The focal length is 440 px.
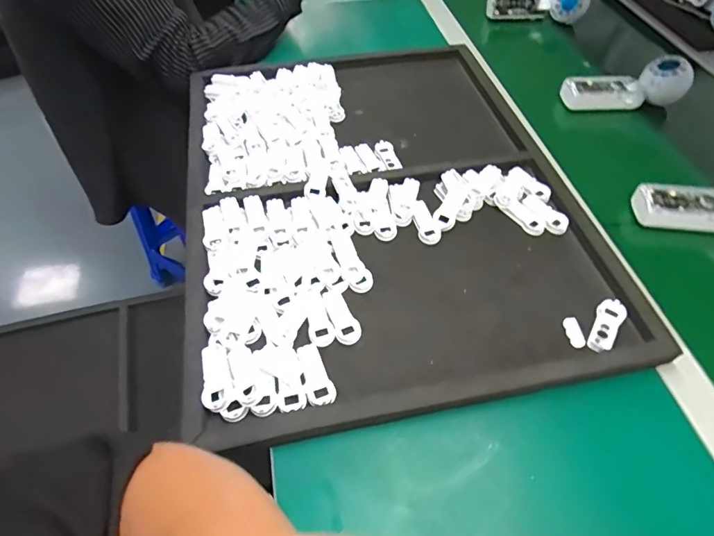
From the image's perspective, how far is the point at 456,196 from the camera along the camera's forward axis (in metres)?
0.488

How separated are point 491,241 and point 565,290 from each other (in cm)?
8.9

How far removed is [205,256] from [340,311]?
0.495ft

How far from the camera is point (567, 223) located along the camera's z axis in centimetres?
48.7

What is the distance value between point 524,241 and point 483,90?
0.278 metres

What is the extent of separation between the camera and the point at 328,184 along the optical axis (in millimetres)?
504

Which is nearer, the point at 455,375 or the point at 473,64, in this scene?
the point at 455,375

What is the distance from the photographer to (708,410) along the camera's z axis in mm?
369

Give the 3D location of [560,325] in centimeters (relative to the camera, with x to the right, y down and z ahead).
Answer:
(19.1, 5.4, 41.6)

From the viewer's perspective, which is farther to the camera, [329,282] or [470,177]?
[470,177]

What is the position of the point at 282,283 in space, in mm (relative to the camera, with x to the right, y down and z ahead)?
(-73, 15, 431)

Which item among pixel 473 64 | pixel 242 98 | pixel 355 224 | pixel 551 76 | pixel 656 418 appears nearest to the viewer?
pixel 656 418

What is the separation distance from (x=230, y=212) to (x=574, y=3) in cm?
69.8

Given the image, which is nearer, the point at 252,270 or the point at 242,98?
the point at 252,270

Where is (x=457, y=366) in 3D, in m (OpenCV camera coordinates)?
(0.089, 0.087, 0.394)

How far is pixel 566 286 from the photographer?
0.441 metres

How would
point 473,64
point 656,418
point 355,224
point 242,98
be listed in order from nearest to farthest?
point 656,418 < point 355,224 < point 242,98 < point 473,64

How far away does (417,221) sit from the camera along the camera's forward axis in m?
0.482

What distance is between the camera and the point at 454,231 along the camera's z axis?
1.580 feet

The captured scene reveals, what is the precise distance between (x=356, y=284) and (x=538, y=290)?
0.597 ft

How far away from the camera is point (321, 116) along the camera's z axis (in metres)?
0.583

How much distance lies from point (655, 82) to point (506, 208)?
1.101ft

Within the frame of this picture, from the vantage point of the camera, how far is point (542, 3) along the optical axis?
0.770 meters
